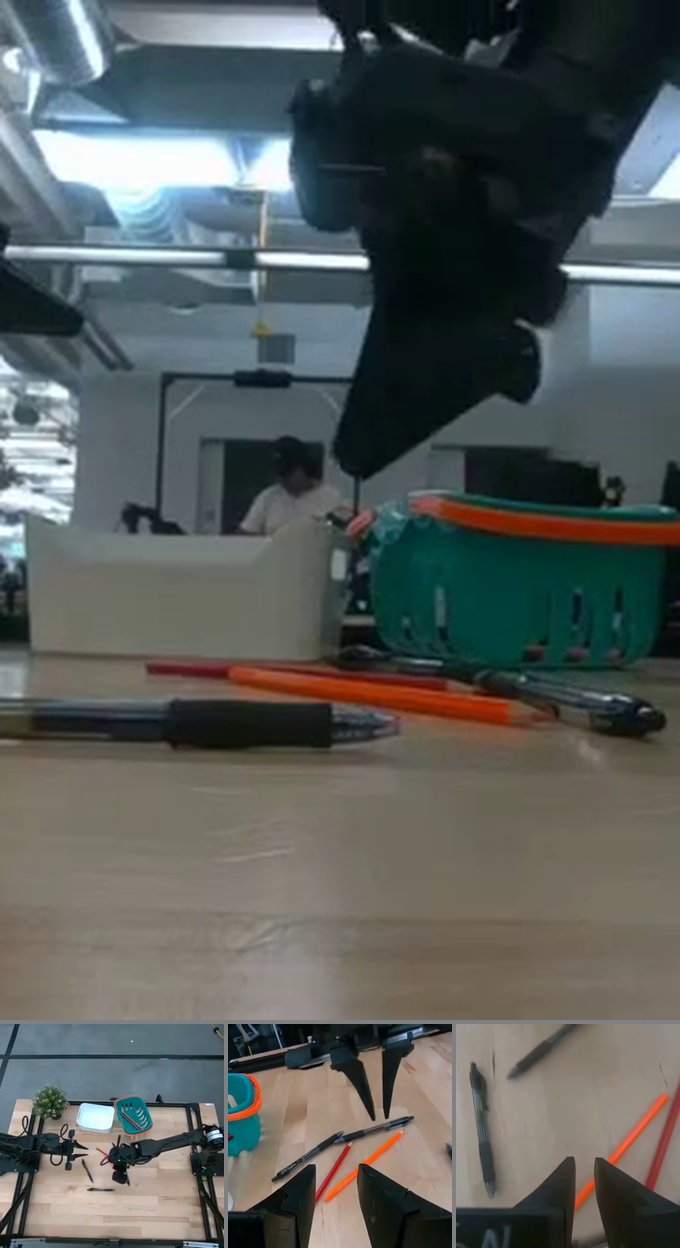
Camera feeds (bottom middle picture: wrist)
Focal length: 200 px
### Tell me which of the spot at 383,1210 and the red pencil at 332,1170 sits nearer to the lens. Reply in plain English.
That would be the spot at 383,1210.

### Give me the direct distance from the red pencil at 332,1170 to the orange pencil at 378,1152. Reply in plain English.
7.5cm or so.

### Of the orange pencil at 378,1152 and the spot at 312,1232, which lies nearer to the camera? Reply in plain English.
That would be the spot at 312,1232.

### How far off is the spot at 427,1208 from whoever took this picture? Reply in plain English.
Close to 6.5cm.

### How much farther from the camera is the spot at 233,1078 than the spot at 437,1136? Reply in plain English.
Depth difference is 6.2cm.

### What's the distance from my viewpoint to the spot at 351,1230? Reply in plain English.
That's 23.3cm.

